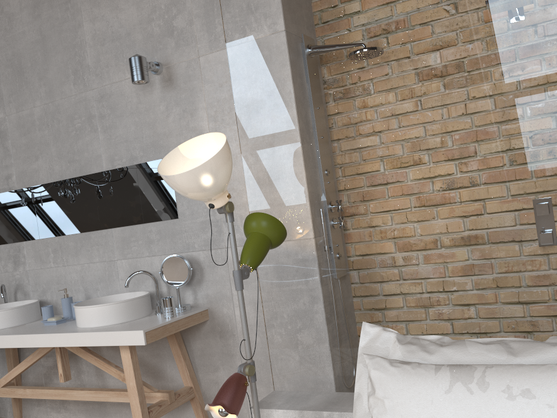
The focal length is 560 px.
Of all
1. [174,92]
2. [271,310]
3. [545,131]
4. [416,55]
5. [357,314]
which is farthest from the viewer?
[174,92]

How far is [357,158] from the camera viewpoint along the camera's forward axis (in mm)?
2203

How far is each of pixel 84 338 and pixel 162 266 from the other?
1.91 feet

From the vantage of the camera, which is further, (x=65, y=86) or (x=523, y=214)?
(x=65, y=86)

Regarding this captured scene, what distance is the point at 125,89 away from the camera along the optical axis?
141 inches

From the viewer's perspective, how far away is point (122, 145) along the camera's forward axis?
11.9 ft

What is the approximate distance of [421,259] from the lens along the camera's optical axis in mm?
2109

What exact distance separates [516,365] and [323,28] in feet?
4.72

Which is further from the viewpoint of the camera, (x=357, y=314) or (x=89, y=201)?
(x=89, y=201)

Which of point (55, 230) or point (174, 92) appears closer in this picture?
point (174, 92)

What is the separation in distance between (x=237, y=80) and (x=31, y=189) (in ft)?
7.46

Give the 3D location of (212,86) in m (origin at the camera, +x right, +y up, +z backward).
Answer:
(-0.38, 0.71, -3.26)

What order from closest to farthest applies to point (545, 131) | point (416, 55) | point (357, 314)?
point (545, 131) → point (416, 55) → point (357, 314)

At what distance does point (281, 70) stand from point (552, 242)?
1242mm

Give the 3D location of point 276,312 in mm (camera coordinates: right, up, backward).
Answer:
(-8, -447, -2422)

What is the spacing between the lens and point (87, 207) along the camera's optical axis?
3788 millimetres

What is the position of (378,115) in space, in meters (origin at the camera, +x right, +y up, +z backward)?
(0.39, 0.36, -2.15)

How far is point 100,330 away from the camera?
3064 mm

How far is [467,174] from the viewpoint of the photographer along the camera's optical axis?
79.1 inches

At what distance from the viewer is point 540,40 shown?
187cm

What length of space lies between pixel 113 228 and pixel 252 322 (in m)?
1.16

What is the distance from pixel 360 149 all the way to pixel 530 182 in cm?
64

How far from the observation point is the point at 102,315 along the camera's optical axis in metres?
3.18
